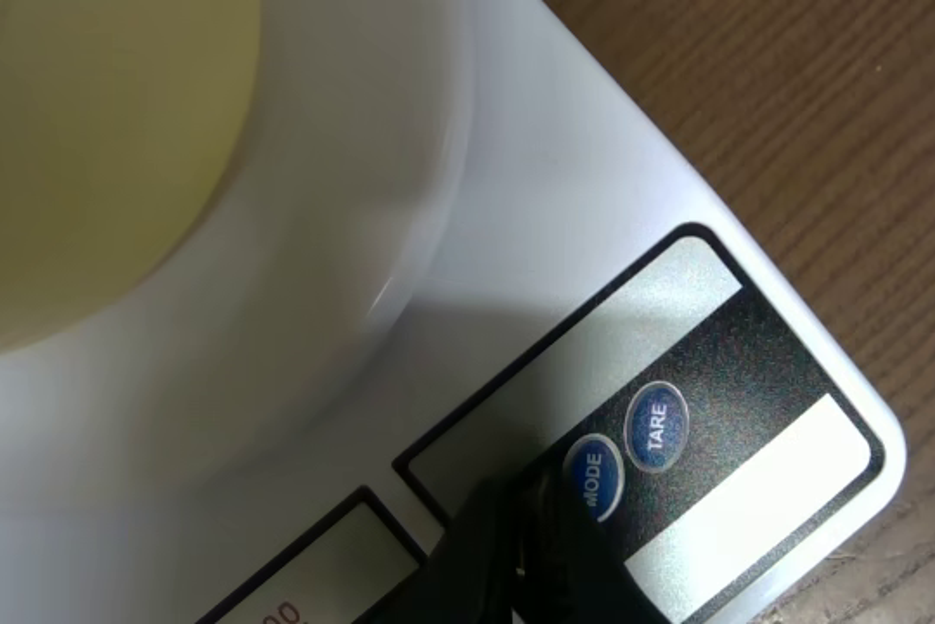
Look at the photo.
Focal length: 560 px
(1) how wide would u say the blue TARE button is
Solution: 1.1cm.
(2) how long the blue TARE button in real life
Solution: 1.6cm.
